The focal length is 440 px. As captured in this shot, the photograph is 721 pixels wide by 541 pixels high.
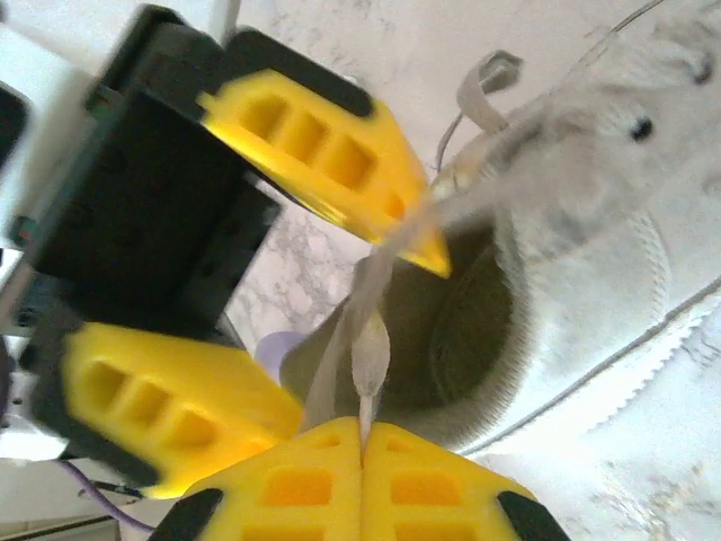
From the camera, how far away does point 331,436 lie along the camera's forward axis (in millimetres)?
83

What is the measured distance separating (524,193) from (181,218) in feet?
0.324

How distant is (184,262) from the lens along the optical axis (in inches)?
5.63

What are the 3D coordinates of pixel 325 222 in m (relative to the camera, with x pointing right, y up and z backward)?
(-0.027, 0.040, -0.342)

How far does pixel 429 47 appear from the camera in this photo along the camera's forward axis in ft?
0.861

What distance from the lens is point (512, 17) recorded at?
0.712ft

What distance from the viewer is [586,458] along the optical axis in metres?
0.174

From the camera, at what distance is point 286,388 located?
0.142 metres

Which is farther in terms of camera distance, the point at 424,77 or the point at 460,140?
the point at 424,77

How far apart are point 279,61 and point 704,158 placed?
0.297 feet

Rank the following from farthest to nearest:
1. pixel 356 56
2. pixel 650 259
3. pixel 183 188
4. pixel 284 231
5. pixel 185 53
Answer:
pixel 284 231 > pixel 356 56 > pixel 183 188 > pixel 185 53 > pixel 650 259

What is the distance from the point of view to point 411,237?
3.92 inches

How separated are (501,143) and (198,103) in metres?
0.070

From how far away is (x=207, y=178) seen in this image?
135 mm

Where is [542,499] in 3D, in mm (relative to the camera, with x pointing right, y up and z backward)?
(78, -96, -188)

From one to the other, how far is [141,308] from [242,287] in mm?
329

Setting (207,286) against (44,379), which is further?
(207,286)
